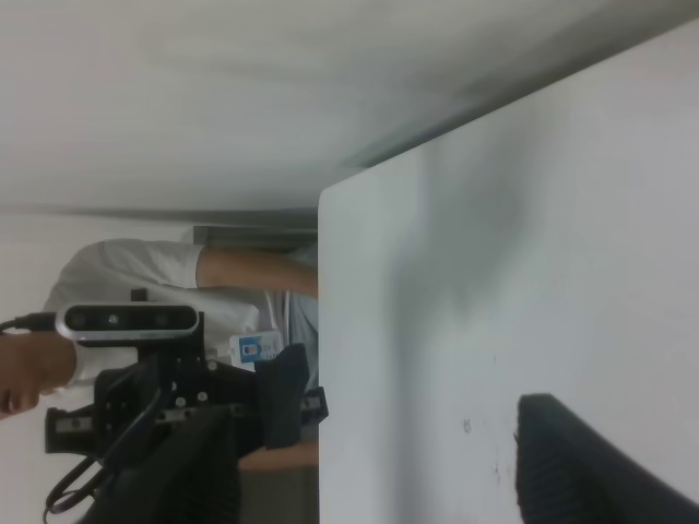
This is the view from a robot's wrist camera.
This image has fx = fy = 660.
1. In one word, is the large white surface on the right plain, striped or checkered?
Plain
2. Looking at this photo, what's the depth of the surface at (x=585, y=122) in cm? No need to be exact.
33
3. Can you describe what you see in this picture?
A large white surface fills the right side, with dark gripper fingers at the bottom edge, while on the left there is a black device with a camera in front of someone in a light short-sleeved top wearing a badge.
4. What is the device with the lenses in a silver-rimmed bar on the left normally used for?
It looks like a camera, which is normally used for capturing images of its surroundings.
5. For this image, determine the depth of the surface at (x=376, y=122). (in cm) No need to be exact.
59
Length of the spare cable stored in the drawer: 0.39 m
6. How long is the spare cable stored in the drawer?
The spare cable stored in the drawer is 0.39 m long.
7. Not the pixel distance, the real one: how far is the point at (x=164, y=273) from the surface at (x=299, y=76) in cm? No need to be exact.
64
